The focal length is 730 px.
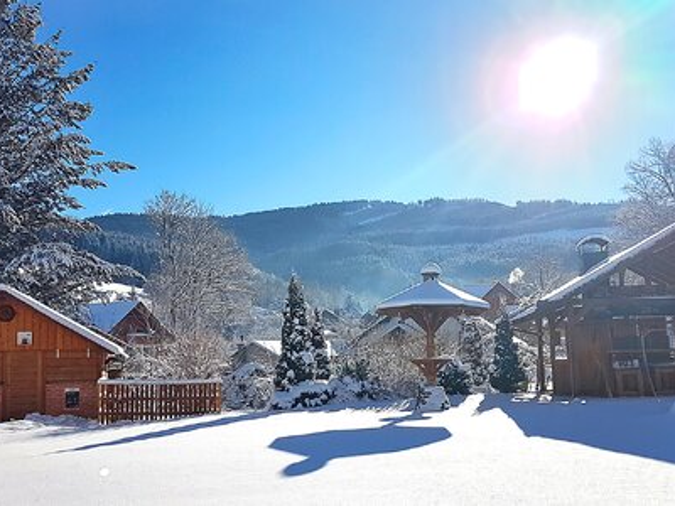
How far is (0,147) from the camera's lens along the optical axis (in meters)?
23.2

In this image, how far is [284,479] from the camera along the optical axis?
836cm

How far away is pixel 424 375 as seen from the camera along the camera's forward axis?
21.1m

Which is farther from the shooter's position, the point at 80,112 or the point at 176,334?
the point at 176,334

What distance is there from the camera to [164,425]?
56.0 ft

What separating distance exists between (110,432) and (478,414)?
830cm

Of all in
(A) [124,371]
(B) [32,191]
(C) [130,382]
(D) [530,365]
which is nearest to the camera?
(C) [130,382]

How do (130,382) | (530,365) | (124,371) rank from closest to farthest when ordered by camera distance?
(130,382), (124,371), (530,365)

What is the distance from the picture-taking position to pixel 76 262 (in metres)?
23.0

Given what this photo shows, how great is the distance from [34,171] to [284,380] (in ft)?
34.5

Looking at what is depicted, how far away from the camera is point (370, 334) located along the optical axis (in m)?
35.4

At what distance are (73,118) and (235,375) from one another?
405 inches

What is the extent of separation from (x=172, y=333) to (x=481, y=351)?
14.7m

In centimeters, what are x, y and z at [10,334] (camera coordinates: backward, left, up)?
(-1942, 872, -219)

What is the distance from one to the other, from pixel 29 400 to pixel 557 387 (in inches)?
589

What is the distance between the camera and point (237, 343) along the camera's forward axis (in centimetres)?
4781

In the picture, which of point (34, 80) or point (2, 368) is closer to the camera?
point (2, 368)

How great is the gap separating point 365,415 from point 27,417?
28.9ft

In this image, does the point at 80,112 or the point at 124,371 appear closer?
the point at 80,112

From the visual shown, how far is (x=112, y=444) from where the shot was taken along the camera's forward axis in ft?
42.8

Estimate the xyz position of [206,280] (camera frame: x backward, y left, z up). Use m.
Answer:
(-41.14, 7.36, -1.57)

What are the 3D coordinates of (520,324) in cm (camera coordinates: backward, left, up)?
(-2597, -644, -253)

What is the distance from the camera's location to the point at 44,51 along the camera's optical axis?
24.2 metres
